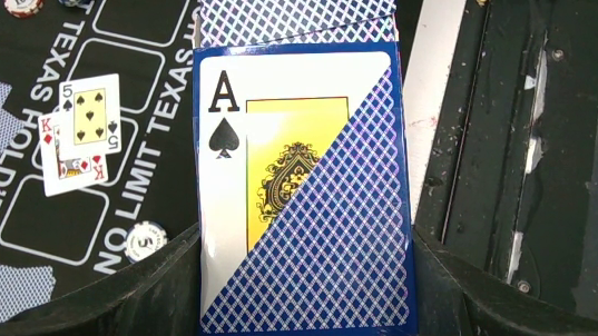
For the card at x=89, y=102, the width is 5.9 cm.
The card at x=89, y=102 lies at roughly 44.5 cm from the camera.
